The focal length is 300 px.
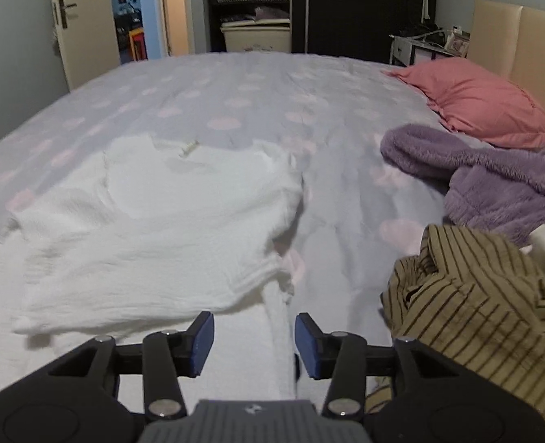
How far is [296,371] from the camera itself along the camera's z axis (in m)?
0.237

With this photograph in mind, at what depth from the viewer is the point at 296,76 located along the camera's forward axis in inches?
38.19

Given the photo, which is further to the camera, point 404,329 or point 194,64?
point 194,64

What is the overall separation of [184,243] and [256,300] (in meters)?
0.102

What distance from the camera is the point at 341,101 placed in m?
0.770

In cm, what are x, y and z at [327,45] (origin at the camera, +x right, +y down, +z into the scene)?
(43.6, -137.0, 205.2)

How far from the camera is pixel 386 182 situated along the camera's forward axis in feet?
1.531

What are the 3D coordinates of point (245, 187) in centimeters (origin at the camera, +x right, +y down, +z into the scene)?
(-3.9, -4.8, 42.8)

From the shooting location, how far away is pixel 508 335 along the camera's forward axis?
6.34 inches

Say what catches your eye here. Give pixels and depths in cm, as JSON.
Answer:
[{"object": "bed", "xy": [261, 95], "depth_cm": 78.2}, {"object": "pink pillow", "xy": [480, 95], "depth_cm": 65.9}, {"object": "striped olive garment", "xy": [480, 323], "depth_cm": 18.1}, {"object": "purple fleece garment", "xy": [505, 181], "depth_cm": 33.7}]

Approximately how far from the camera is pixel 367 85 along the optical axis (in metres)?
0.940

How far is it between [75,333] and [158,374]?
0.236m

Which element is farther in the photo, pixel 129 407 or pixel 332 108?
pixel 332 108

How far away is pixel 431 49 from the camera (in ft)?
4.388

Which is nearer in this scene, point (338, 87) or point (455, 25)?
point (338, 87)

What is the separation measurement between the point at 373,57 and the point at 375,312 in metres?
2.314

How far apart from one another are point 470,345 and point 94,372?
237 millimetres

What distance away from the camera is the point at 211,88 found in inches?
33.33
